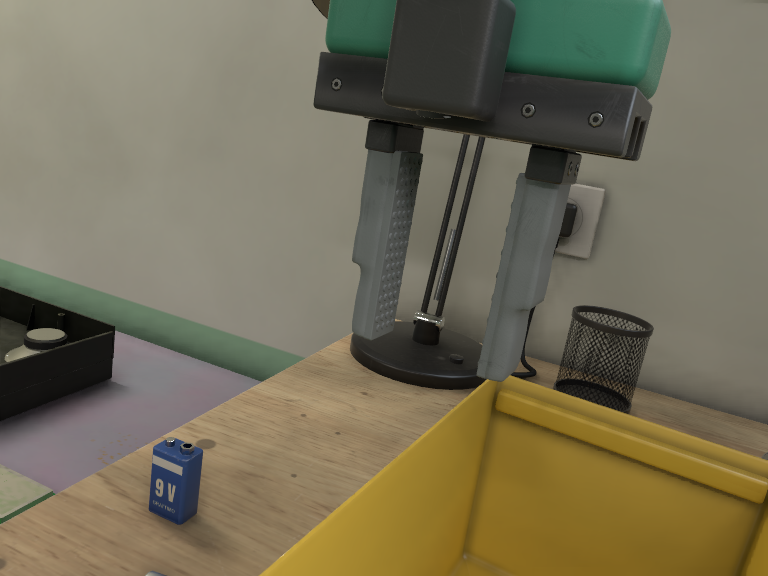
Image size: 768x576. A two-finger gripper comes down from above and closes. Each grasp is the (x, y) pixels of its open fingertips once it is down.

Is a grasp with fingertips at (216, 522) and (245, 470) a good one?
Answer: No

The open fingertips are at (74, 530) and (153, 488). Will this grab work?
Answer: No

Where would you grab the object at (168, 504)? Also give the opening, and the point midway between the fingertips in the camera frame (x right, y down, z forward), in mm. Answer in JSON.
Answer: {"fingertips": [[138, 510], [208, 467]], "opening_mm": 60, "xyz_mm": [-128, 123, 384]}

